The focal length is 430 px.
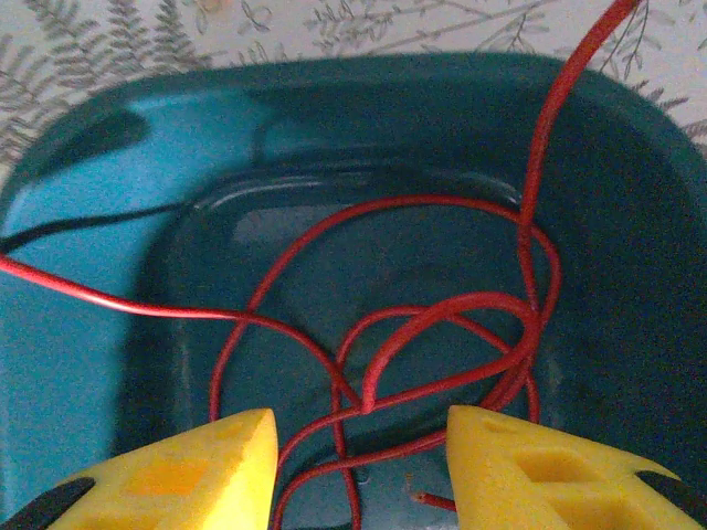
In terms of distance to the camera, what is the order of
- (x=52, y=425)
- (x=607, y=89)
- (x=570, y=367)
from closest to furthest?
(x=607, y=89), (x=52, y=425), (x=570, y=367)

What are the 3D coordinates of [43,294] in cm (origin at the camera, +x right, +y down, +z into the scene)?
(-8.0, 0.8, 10.9)

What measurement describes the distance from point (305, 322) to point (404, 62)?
0.10 metres

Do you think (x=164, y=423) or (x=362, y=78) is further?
(x=164, y=423)

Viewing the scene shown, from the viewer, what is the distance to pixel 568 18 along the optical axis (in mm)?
143

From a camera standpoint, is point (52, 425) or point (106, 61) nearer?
point (52, 425)

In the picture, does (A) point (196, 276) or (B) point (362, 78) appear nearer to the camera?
(B) point (362, 78)

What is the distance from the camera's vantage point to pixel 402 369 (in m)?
0.15

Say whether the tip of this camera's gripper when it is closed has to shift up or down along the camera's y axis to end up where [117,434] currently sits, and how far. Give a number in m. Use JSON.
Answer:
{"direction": "down", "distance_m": 0.018}

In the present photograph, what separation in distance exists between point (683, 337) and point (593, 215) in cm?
3.7

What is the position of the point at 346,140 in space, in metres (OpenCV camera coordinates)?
(-0.003, -0.035, 0.122)

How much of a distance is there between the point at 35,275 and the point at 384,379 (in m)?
0.11

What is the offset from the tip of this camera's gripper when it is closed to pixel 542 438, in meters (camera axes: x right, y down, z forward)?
(0.031, -0.006, -0.020)

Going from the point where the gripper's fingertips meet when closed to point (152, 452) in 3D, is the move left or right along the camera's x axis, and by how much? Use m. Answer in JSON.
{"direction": "left", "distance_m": 0.035}

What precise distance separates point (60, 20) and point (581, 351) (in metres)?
0.22

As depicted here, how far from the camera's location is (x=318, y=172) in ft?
0.47

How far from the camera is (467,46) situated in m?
0.15

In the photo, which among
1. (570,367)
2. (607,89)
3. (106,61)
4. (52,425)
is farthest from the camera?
(106,61)

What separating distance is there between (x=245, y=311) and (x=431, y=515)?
9.8 cm

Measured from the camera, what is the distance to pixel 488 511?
68 mm

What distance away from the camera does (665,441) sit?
98 mm

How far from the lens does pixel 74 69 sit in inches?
6.39

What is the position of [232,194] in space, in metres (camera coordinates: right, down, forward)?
(-0.043, -0.024, 0.149)

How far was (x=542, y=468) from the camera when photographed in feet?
0.24

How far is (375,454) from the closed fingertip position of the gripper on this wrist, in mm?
69

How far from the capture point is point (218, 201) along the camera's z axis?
0.15 metres

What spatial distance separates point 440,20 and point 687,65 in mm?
82
